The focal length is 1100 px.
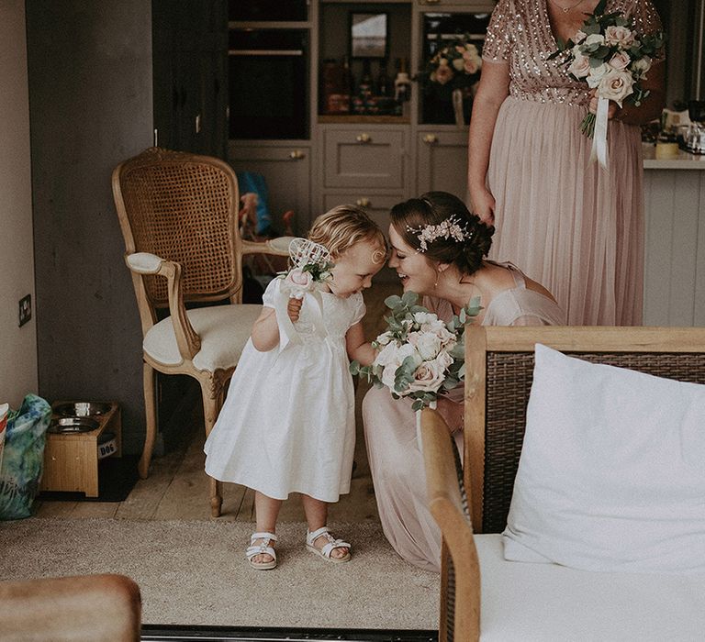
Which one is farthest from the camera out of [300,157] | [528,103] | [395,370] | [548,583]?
[300,157]

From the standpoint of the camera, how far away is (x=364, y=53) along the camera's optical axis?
7.44 m

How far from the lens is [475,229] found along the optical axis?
278 cm

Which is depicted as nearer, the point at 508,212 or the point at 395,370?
the point at 395,370

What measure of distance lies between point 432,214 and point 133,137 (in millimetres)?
1409

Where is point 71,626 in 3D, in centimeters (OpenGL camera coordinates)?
(-36, -40, -143)

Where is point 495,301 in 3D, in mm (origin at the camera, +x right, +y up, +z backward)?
(355, 49, -2742)

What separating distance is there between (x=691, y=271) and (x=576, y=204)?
149 cm

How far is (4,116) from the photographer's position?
11.4 ft

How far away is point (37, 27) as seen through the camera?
366cm

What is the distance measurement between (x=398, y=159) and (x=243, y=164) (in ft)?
3.32

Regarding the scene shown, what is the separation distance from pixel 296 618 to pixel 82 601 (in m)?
1.30

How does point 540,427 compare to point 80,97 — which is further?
point 80,97

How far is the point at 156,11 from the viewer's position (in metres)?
3.72

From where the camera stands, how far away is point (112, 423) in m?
3.79

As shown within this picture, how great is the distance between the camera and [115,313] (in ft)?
12.6

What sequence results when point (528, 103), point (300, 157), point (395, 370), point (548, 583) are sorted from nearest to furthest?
point (548, 583)
point (395, 370)
point (528, 103)
point (300, 157)

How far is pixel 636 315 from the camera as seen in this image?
352cm

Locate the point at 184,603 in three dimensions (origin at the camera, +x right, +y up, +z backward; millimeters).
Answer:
(-419, -702, -2742)

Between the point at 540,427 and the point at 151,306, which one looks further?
the point at 151,306

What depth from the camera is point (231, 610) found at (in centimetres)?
271

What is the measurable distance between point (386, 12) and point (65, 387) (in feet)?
14.4

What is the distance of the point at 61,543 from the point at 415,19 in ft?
15.6
